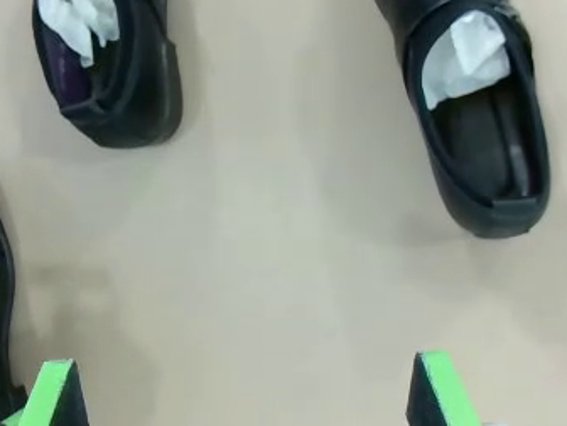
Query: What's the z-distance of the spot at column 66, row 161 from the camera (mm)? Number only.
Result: 469
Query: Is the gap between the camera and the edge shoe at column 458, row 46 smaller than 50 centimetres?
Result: Yes.
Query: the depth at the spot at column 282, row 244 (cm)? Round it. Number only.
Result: 43
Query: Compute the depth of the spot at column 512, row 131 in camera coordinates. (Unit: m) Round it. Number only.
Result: 0.35
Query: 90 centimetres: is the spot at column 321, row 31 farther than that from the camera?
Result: No.
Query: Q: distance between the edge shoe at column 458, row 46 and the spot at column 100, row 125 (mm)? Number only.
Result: 223
